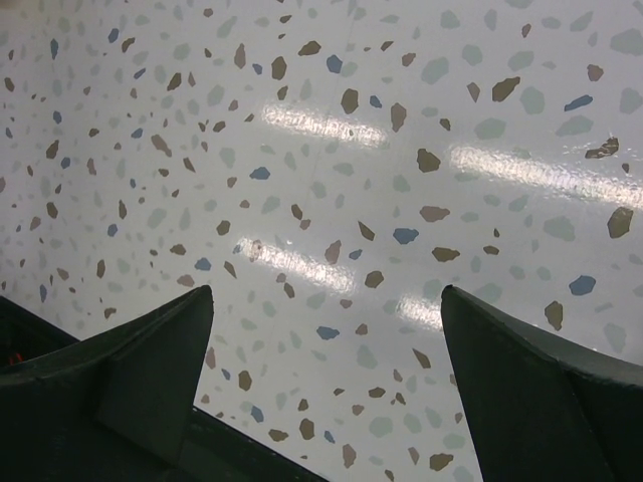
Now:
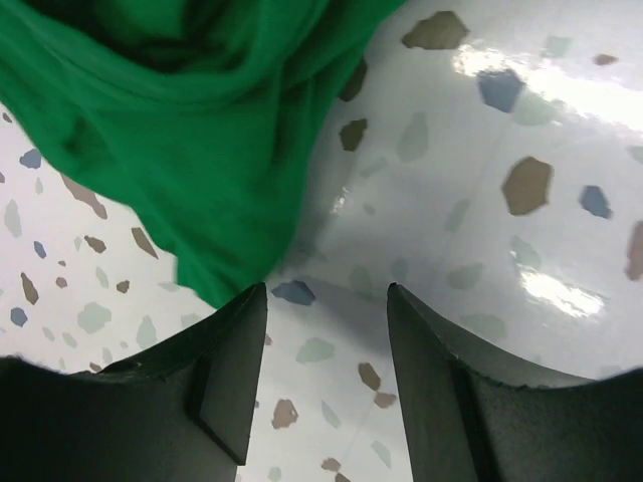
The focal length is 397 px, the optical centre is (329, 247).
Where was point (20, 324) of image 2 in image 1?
[112, 235]
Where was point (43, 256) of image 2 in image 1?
[134, 186]
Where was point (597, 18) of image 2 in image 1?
[361, 36]
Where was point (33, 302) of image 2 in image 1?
[123, 217]
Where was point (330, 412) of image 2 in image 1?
[279, 240]
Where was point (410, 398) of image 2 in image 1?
on the gripper
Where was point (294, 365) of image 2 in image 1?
[261, 216]
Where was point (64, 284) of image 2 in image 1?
[143, 201]
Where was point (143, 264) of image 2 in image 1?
[187, 177]
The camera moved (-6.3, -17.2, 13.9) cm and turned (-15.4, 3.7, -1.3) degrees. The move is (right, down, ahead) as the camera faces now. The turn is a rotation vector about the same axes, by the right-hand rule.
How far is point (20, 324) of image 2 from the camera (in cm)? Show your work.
In image 1: (112, 235)
Lens distortion: small
Corrected for the turn = (112, 235) rotated by (15.4, -3.7, 1.3) degrees = (67, 116)
Parallax in y = 116 - 324 = -208 px
Pixels from centre = 116 - 247 = -131 px
Depth = (focal length * move down - pixels from centre * move ahead) / parallax = (397 * (-17.2) - (-131) * 13.9) / (-208) = (-6828.4 - (-1820.9)) / (-208) = -5007.5 / (-208) = 24.1 cm
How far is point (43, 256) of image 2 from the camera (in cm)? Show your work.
In image 1: (134, 186)
Lens distortion: small
Corrected for the turn = (134, 186) rotated by (15.4, -3.7, 1.3) degrees = (85, 59)
Parallax in y = 59 - 256 = -197 px
Pixels from centre = 59 - 247 = -188 px
Depth = (focal length * move down - pixels from centre * move ahead) / parallax = (397 * (-17.2) - (-188) * 13.9) / (-197) = (-6828.4 - (-2613.2)) / (-197) = -4215.2 / (-197) = 21.4 cm
